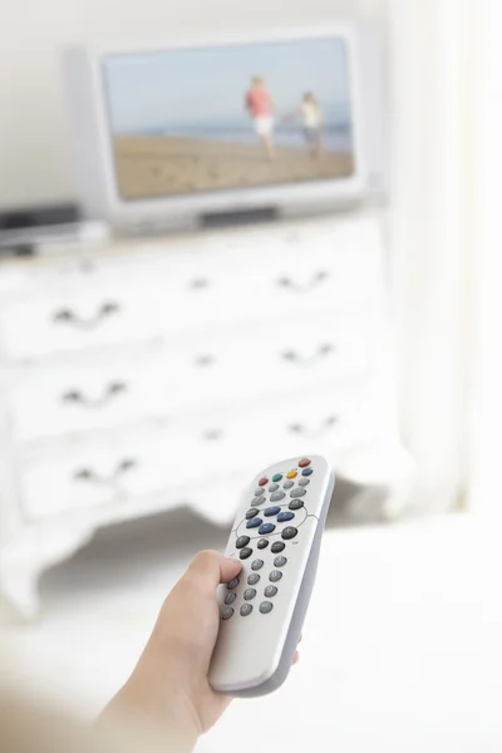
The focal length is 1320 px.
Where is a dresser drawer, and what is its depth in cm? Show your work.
Location: (187, 378)
Edges: (9, 408), (375, 340)
Size in the image = sqrt((375 - 9)^2 + (408 - 340)^2) = 372 px
Physical size ≈ 91.2 cm
Distance = focal length * physical size / size in the image = 1320 * 91.2 / 372 = 323.6 cm
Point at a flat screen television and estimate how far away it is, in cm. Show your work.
Location: (226, 124)
Edges: (73, 142), (384, 107)
Size in the image = sqrt((384 - 73)^2 + (142 - 107)^2) = 313 px
Physical size ≈ 77.7 cm
Distance = focal length * physical size / size in the image = 1320 * 77.7 / 313 = 327.7 cm
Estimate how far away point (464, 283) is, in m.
3.547
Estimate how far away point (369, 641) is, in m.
2.975
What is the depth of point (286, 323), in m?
3.321
